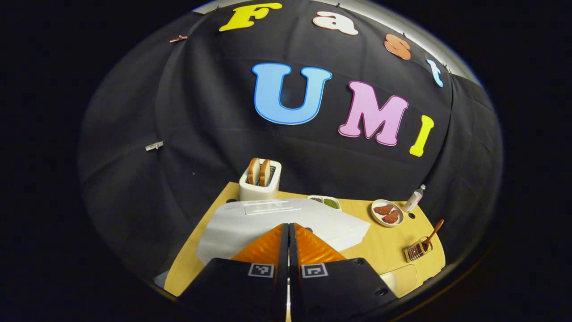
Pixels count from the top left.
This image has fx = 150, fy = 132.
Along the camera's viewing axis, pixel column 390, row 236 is 41.4 centimetres out.
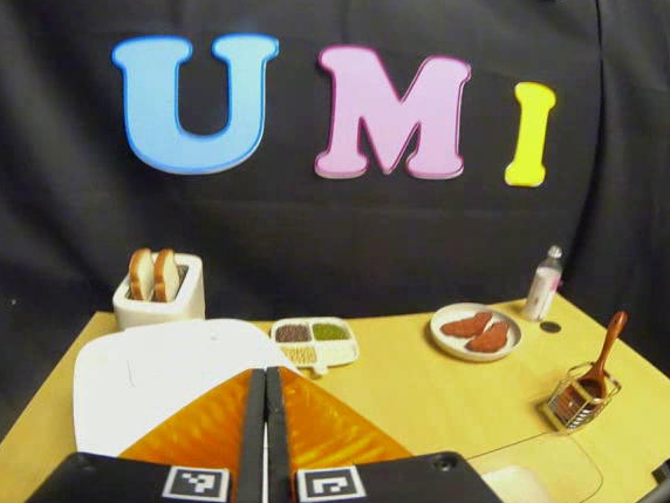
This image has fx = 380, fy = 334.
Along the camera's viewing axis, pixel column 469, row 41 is 69.6 centimetres out.
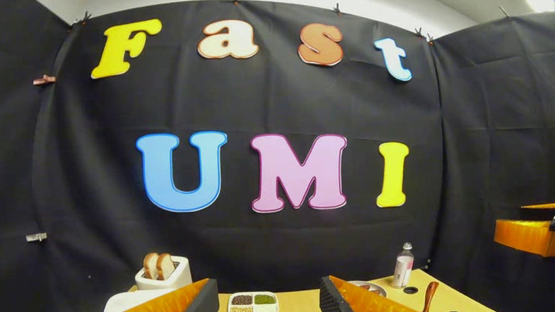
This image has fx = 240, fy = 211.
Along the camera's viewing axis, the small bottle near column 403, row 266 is 62.6 centimetres out.
